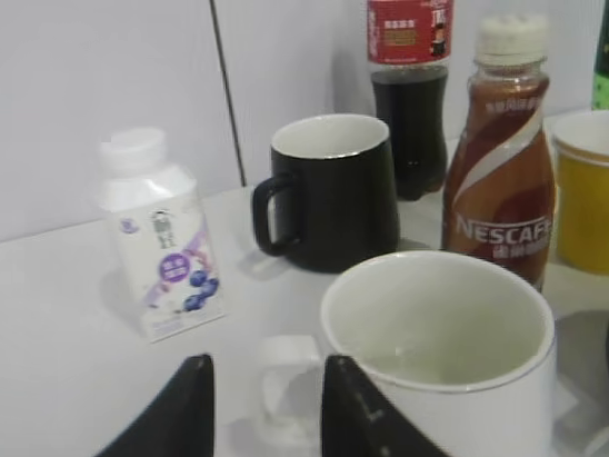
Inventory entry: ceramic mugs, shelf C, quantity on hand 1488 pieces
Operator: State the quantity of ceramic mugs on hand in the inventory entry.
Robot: The entry lists 1488 pieces on hand.
Operator: Based on this wrist cam shot, is the white cup at (452, 345) left of where the TCP is now?
Robot: no
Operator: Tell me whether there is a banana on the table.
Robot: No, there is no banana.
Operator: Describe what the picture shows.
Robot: A gripper reaches toward a white cup on a pale table that also holds a black mug, a yellow cup, a small white carton with a cap, a Nescafe bottle and a bottle of dark drink with a red label.
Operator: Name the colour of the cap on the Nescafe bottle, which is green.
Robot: The cap is white, not green.
Operator: In this picture, how far from the camera is the white cup at (452, 345) in centimeters? Leave out the unit.
Robot: 24
